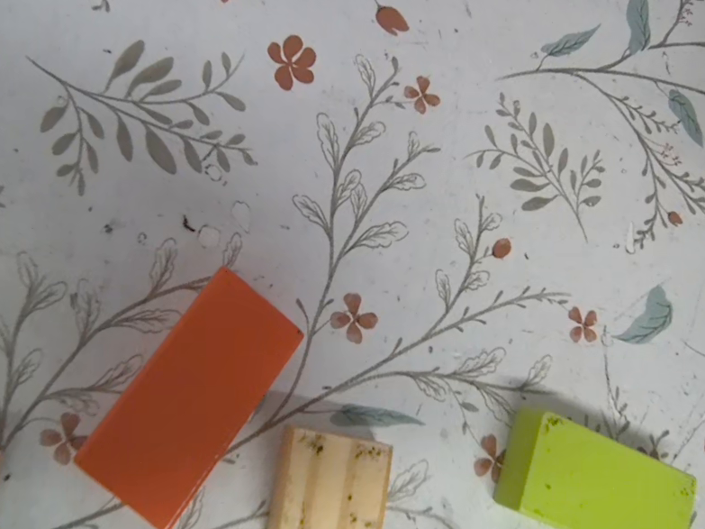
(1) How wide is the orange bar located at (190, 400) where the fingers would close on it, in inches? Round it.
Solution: 1 inch
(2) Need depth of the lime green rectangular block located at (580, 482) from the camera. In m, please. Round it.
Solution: 0.19 metres
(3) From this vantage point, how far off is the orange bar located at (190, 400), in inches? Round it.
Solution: 6 inches
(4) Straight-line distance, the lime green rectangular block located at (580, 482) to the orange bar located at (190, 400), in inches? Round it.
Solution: 5 inches
